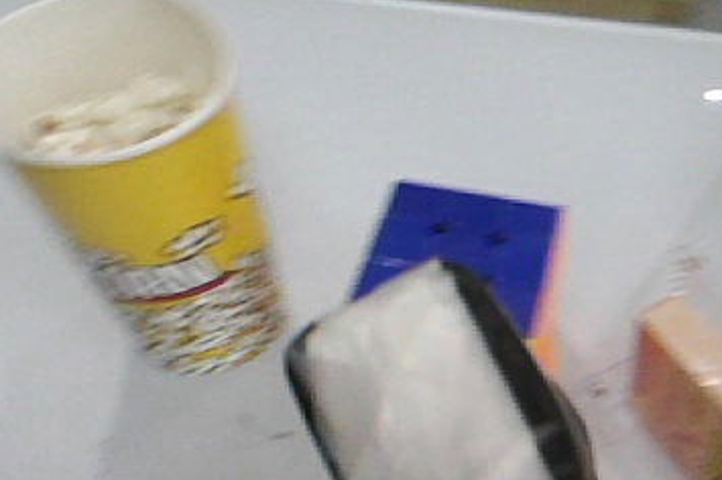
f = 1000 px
how long is the thing, the yellow popcorn cup
Answer: The actual length of the yellow popcorn cup is close to 197 millimetres.
Could you tell me whether the yellow popcorn cup would fit into a gap 200 millimetres wide? (Y/N)
Answer: Y.
